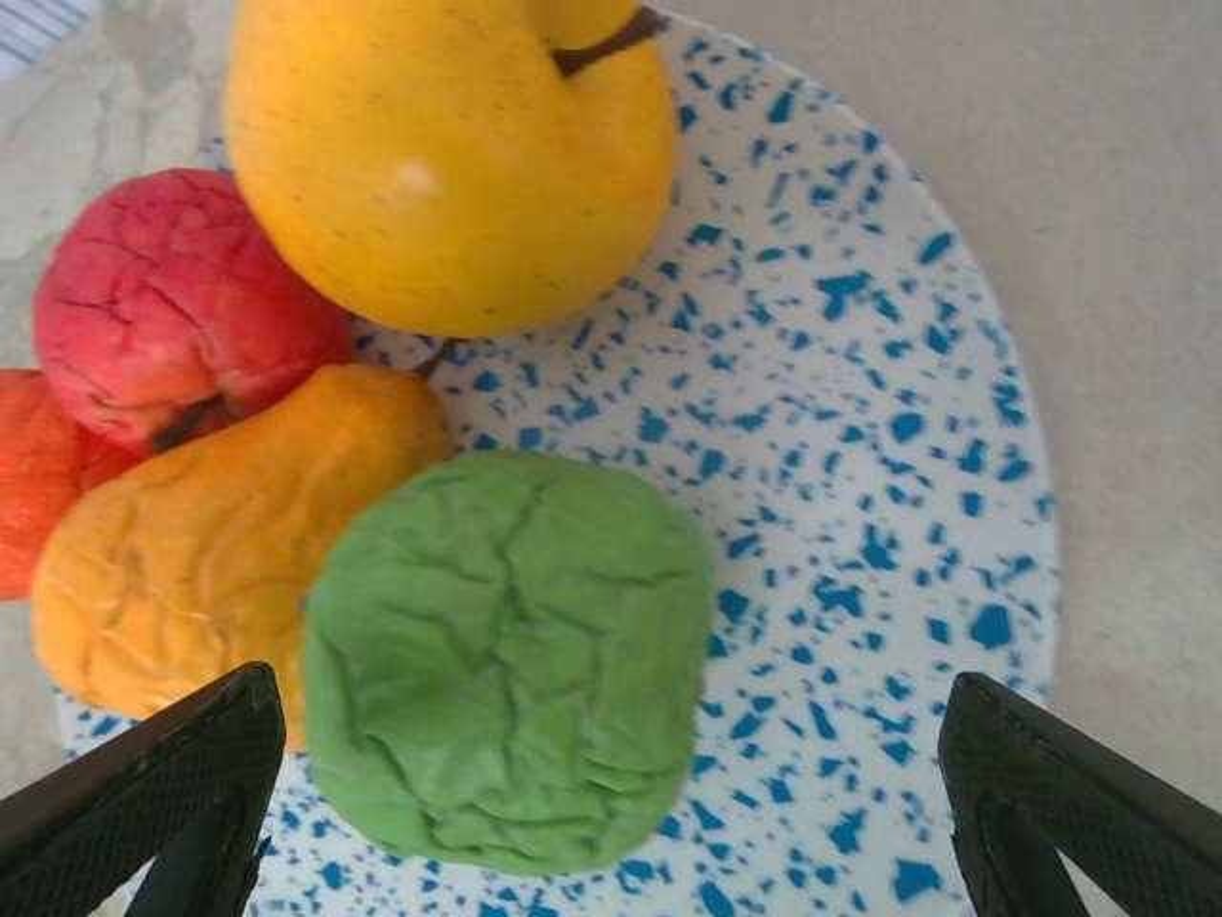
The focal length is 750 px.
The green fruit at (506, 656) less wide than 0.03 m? No.
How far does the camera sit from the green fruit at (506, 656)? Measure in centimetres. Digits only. 9.8
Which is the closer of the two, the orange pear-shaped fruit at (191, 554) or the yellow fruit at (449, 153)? yellow fruit
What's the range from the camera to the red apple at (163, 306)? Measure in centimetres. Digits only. 14.0
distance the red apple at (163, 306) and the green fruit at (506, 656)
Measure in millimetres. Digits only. 98
